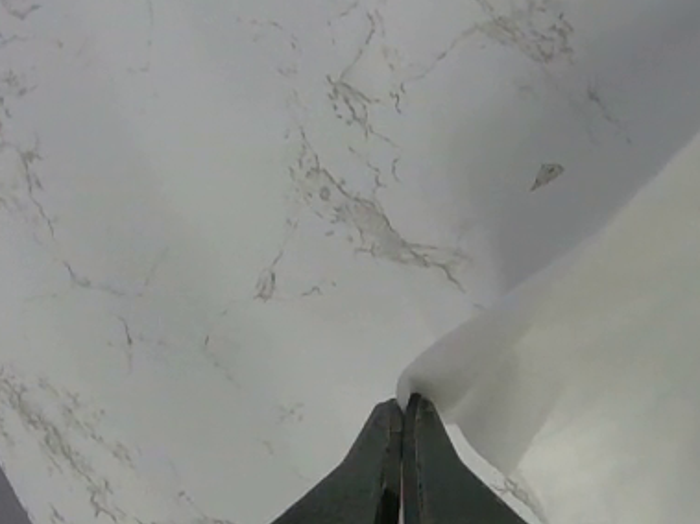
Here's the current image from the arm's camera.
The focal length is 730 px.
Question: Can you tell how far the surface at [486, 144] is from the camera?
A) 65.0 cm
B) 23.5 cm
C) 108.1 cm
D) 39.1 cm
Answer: B

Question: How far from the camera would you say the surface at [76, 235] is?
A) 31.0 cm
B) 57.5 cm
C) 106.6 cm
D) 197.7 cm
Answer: A

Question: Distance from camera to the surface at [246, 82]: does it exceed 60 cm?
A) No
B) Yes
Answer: A

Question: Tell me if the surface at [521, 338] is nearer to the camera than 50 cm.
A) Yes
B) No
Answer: A

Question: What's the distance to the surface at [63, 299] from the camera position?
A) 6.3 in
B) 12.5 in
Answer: B

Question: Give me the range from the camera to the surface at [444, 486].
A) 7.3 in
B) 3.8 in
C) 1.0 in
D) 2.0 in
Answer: B

